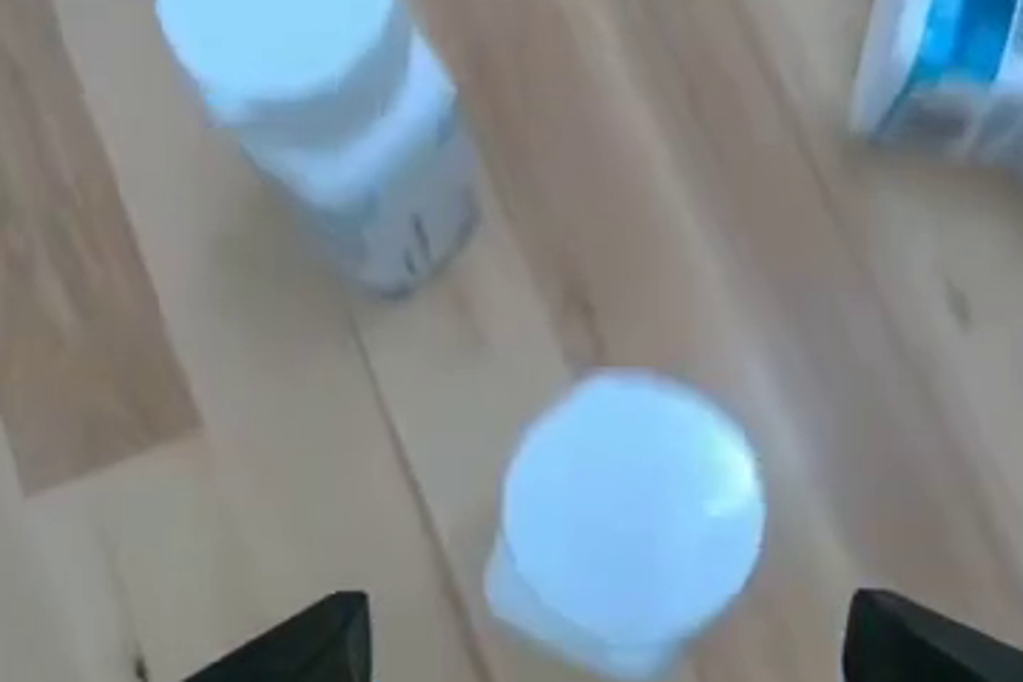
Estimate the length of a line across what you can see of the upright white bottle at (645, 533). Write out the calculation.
Actual size ≈ 4.0 cm
Endpoints: (507, 464), (746, 583)
Size in pixels = √((746 − 507)² + (583 − 464)²) = 267 px
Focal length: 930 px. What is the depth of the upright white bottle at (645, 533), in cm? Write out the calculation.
Distance = focal length × actual size / size in pixels = 930 × 4.0 / 267 = 13.9 cm
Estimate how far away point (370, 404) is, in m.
0.226
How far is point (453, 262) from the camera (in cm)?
22.9
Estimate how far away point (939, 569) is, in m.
0.218
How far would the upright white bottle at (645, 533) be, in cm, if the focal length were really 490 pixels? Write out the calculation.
Distance = focal length × actual size / size in pixels = 490 × 4.0 / 267 = 7.3 cm
